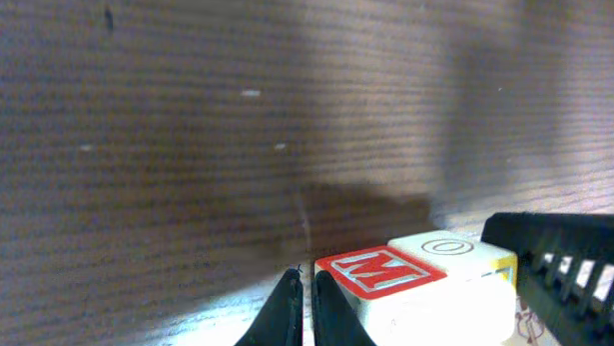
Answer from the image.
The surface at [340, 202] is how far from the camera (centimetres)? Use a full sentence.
The range from the camera to the surface at [340, 202] is 11.1 centimetres.
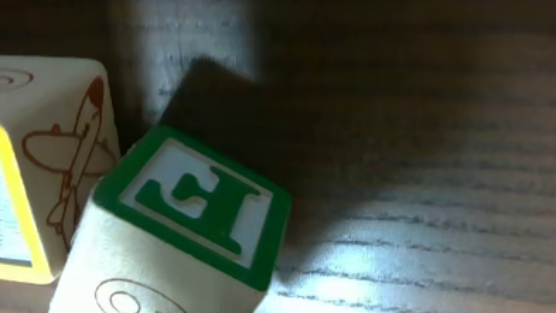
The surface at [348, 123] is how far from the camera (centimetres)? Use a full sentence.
The range from the camera to the surface at [348, 123] is 8.3 centimetres.
